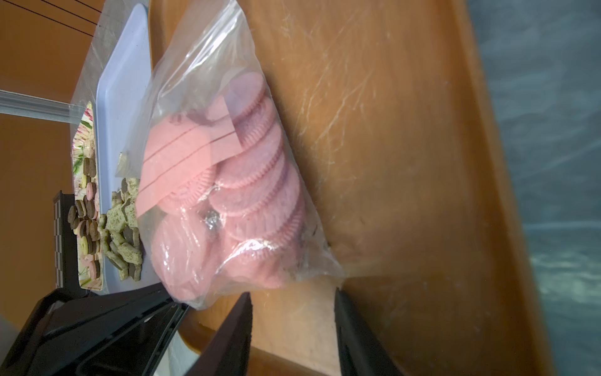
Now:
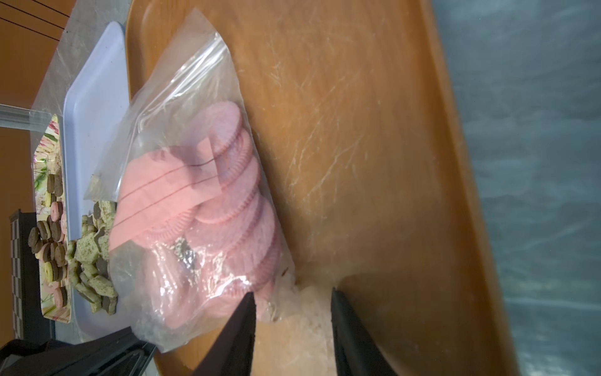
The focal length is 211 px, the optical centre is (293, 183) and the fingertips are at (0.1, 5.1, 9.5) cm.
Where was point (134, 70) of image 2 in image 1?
[155, 46]
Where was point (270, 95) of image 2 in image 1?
[280, 48]
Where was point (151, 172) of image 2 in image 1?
[167, 135]
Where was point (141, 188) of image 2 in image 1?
[159, 151]
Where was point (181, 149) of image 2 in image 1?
[197, 111]
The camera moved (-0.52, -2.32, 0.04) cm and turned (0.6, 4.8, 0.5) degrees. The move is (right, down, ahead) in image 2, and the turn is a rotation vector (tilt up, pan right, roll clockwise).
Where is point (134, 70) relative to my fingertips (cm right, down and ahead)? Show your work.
In image 1: (155, 46)
Lens distortion: small, but non-square pixels can throw off triangulation
Depth by eye ≈ 19.5 cm
Right of the camera ≈ -14.8 cm
Down from the camera ≈ -9.7 cm
Offset = (right, down, depth) − fingertips = (-14.8, -9.7, 19.5) − (0.1, 5.1, 9.5) = (-14.9, -14.8, 10.0) cm
Would the fingertips close on that exact spot? no
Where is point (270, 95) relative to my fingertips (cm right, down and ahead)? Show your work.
In image 1: (280, 48)
Lens distortion: small, but non-square pixels can throw off triangulation
Depth by eye ≈ 11.8 cm
Right of the camera ≈ -1.3 cm
Down from the camera ≈ -4.6 cm
Offset = (right, down, depth) − fingertips = (-1.3, -4.6, 11.8) − (0.1, 5.1, 9.5) = (-1.4, -9.7, 2.3) cm
Would the fingertips close on that exact spot? no
